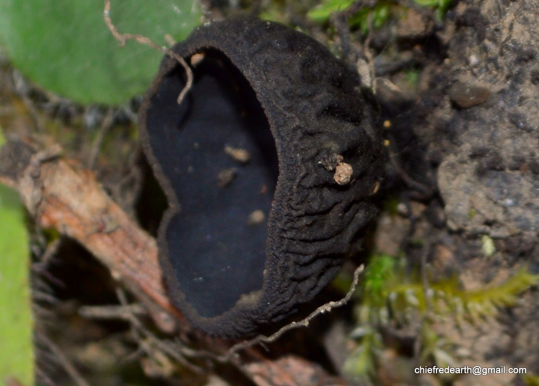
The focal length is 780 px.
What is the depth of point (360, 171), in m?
0.081
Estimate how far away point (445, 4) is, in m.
0.087
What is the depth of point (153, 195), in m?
0.110
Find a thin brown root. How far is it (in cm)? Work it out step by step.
Pixel: (293, 324)
Opposite edges: (218, 360), (363, 267)
Size in pixels = sqrt((363 - 218)^2 + (360 - 267)^2) = 172 px
Physical size: about 1.9 cm
Depth = focal length * physical size / size in pixels = 780 * 1.9 / 172 = 8.6 cm
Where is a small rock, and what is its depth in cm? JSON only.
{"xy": [468, 94], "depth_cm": 8.6}
